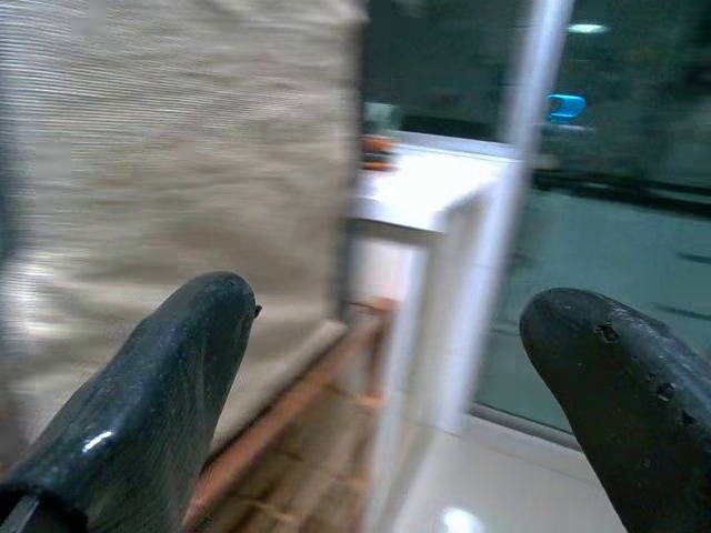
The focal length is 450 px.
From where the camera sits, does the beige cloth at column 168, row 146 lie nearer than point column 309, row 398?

Yep

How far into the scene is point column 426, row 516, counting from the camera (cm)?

Roughly 100.5 cm.

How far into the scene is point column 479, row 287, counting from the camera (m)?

The depth is 1.057 m.

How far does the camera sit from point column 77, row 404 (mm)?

That's 57 mm.

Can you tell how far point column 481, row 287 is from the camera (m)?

1.056 m or so.

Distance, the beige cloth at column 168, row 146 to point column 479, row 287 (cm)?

Around 90.2 cm, point to point.

